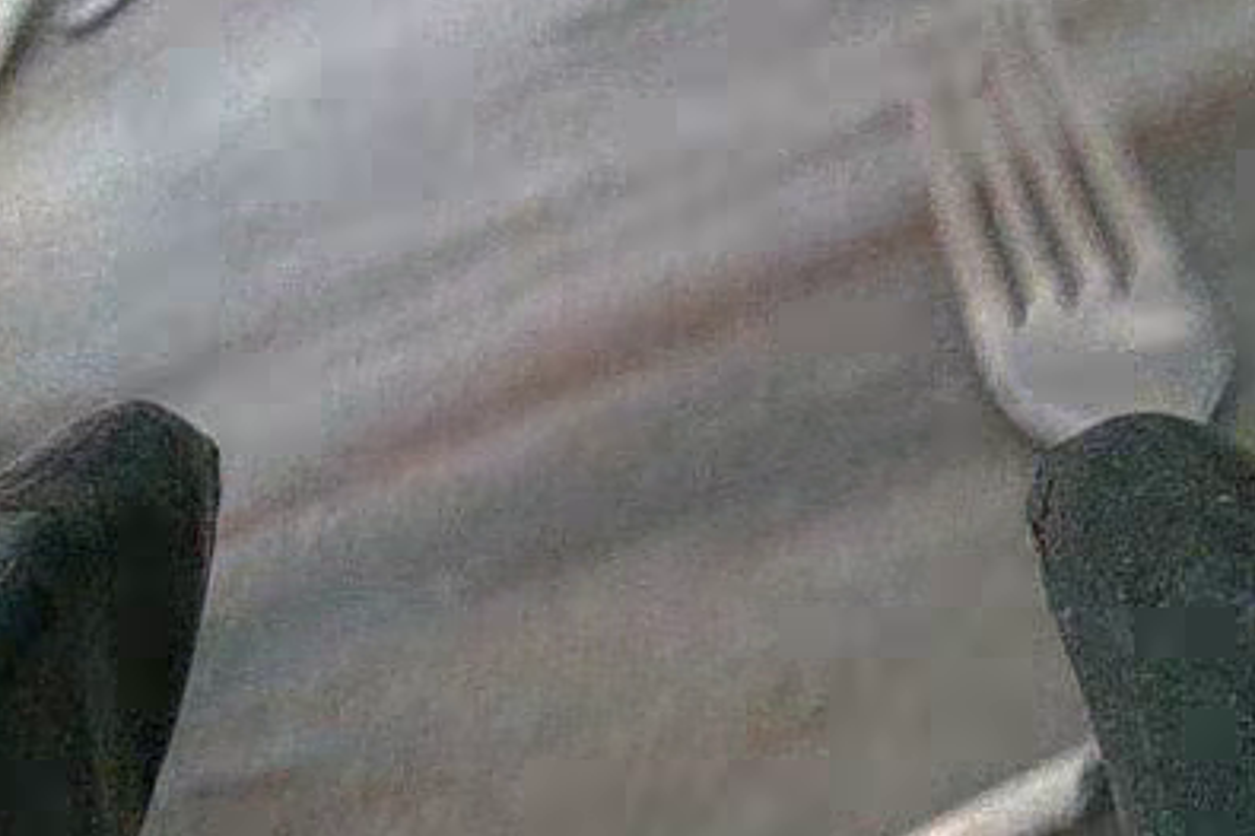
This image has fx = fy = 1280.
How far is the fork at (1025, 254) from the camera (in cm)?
14.5
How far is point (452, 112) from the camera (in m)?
0.212
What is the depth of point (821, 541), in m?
0.136
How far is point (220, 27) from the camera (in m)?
0.265
